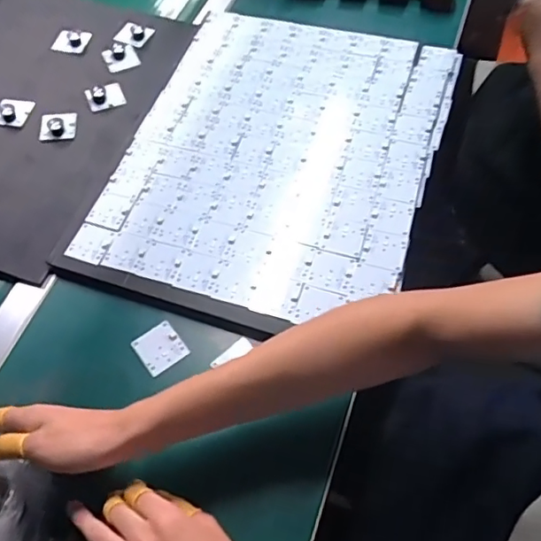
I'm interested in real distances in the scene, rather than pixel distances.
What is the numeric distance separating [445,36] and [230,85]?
357 millimetres

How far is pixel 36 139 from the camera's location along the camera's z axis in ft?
2.296

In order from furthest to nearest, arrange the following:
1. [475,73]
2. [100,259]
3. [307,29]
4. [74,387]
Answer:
[475,73], [307,29], [100,259], [74,387]

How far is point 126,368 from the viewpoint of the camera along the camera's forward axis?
552mm

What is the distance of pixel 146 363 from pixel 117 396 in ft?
0.141

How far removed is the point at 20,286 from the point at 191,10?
1.924 feet

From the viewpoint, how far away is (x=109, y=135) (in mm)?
707

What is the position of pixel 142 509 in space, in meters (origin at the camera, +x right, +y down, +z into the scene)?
(-0.102, 0.190, 0.430)

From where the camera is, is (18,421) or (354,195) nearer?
(18,421)

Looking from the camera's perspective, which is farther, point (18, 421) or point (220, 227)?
point (220, 227)

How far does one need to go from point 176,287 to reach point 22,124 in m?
0.343

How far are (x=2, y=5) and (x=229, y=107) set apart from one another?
0.435 metres

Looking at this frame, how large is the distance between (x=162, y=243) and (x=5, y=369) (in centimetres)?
21.1

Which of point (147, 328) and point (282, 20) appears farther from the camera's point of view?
point (282, 20)

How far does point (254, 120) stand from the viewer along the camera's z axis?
2.291 feet

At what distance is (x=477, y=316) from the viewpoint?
0.415 m

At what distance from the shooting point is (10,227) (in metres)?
0.619

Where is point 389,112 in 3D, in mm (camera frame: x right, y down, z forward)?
(144, -194, 692)

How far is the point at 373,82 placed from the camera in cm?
72.2

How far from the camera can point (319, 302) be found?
0.570m

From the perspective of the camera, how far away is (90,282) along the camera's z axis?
0.596 metres

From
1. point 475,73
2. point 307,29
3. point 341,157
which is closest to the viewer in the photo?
point 341,157

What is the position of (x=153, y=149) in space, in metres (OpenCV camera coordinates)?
(-0.149, -0.155, 0.690)
